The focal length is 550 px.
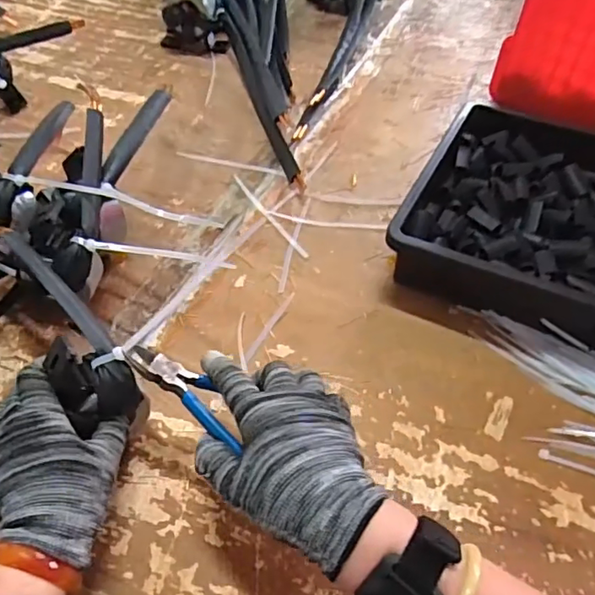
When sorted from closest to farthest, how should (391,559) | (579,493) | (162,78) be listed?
(391,559)
(579,493)
(162,78)

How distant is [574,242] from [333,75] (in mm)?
390

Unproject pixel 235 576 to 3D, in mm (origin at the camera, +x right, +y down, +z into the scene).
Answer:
(-41, 187, 350)

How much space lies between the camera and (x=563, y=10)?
0.633 metres

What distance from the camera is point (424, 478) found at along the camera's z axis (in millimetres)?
406

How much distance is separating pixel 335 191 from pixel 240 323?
0.686 ft

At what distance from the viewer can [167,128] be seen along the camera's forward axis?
0.680 metres

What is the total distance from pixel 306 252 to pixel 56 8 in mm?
676

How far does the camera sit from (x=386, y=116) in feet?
2.360

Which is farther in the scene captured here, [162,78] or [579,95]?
[162,78]

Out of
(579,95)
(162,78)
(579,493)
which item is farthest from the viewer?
(162,78)

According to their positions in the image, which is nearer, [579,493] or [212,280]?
[579,493]

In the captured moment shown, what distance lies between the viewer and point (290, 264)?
543 mm

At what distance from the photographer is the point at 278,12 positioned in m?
0.881

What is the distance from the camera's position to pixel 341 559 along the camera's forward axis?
0.283 m

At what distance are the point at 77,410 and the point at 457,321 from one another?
0.335 meters

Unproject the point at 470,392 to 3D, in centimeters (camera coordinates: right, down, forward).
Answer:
(14.0, 7.9, 46.1)

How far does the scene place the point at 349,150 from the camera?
669mm

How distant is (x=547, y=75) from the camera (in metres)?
0.681

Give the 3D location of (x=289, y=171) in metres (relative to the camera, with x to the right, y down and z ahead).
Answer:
(-0.012, -0.137, 0.626)

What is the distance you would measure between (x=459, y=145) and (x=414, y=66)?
255 millimetres

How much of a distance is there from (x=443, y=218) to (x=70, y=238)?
0.341 meters

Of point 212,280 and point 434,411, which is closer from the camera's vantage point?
point 434,411
